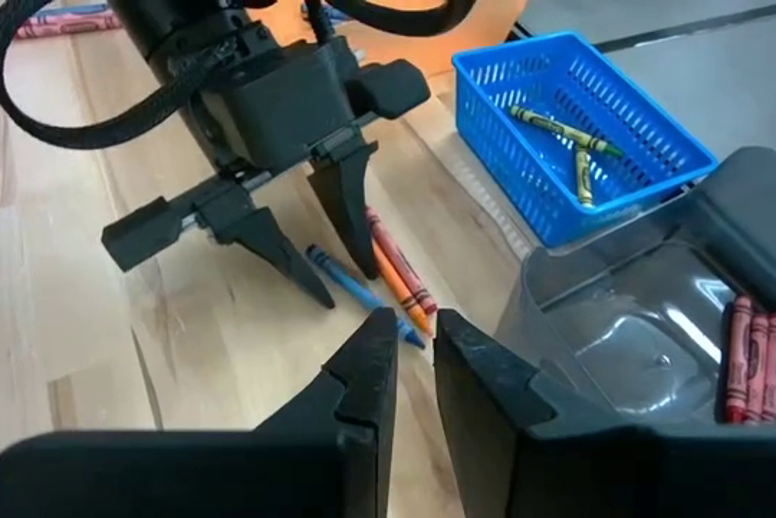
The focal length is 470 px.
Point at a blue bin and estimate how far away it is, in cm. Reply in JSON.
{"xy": [546, 74], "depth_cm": 36.9}
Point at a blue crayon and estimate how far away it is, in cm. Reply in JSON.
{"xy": [335, 272], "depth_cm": 28.1}
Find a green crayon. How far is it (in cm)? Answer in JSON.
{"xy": [528, 115], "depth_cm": 36.5}
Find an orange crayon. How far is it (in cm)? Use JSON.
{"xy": [387, 271], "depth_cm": 28.1}
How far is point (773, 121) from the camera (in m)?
1.79
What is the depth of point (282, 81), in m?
0.19
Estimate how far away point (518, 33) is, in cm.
41.5
